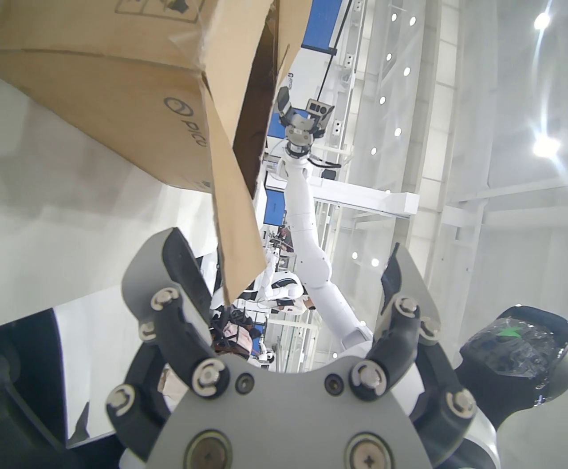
the spot at (x=84, y=221) depth estimate (cm): 22.3
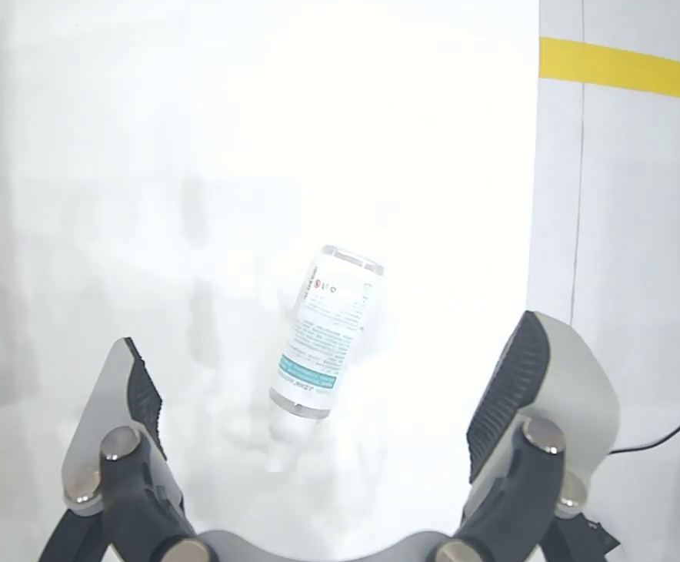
the spot at (x=471, y=288) depth estimate (cm): 25.0
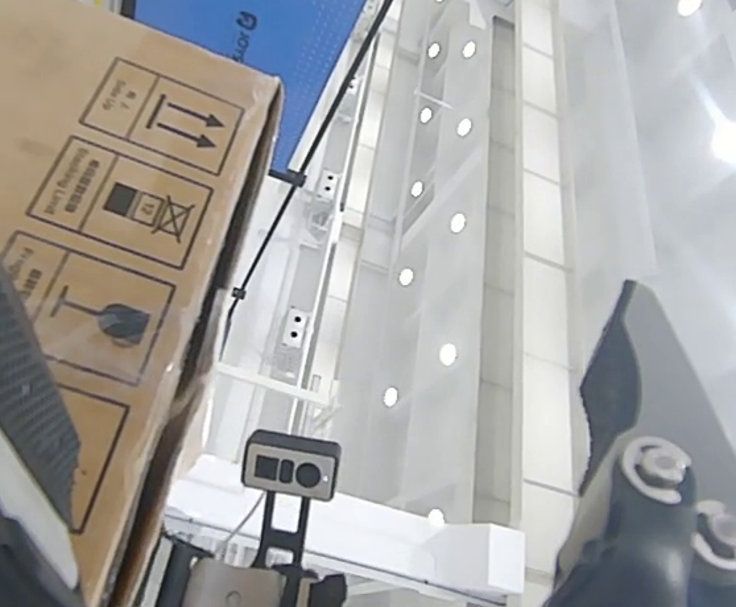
the spot at (x=323, y=540) depth estimate (cm): 587.3
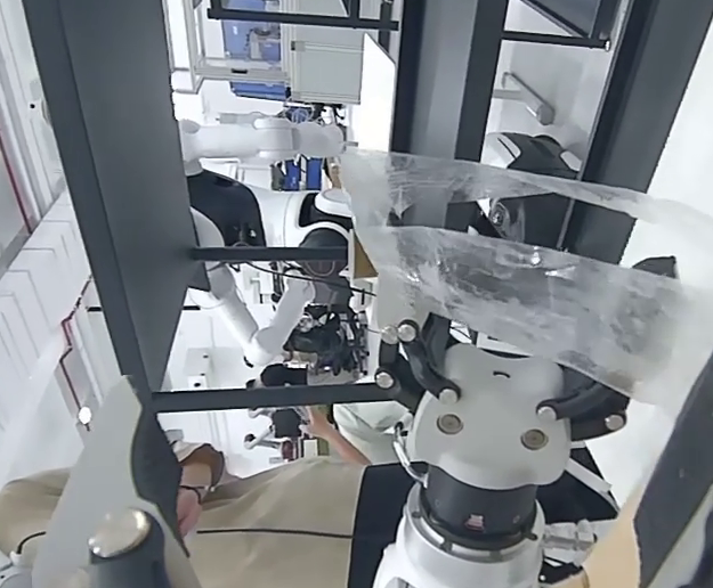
the spot at (x=78, y=586) depth estimate (cm): 8.0
